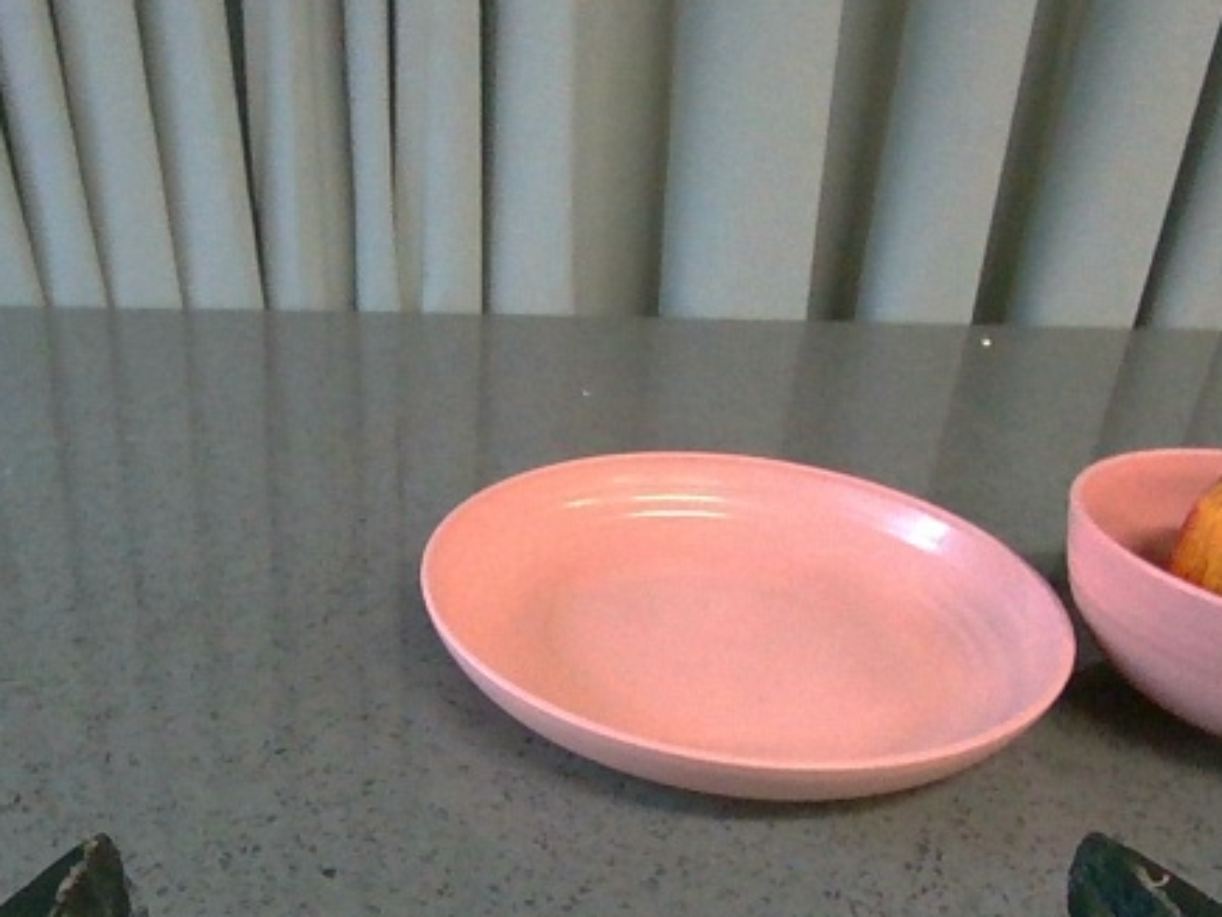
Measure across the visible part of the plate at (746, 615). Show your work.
Physical size: about 18.0 cm
Edge pixels: (421, 584), (1071, 670)
Apparent size = sqrt((1071 - 421)^2 + (670 - 584)^2) = 656 px
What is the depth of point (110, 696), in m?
0.331
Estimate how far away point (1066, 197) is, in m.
0.679
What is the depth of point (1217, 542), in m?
0.324
